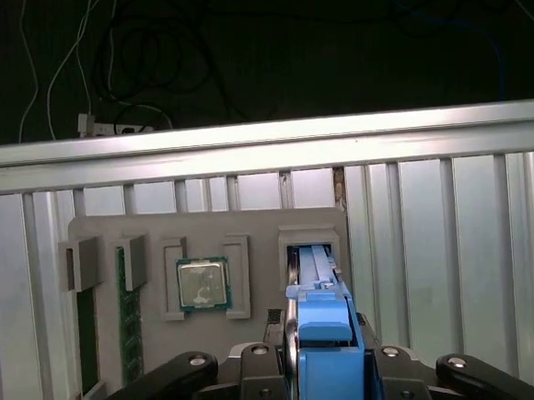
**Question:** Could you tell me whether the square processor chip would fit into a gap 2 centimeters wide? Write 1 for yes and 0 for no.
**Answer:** 0

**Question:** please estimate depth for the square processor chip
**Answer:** 25.8 centimeters

